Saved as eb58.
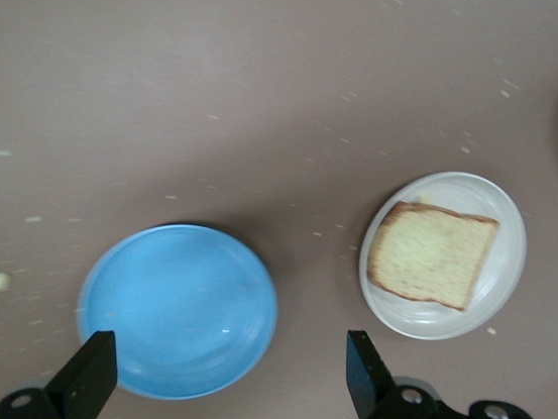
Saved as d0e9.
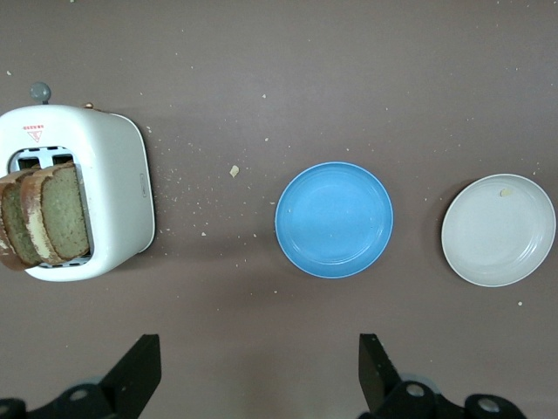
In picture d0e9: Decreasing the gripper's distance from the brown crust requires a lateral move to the left.
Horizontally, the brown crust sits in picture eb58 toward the right.
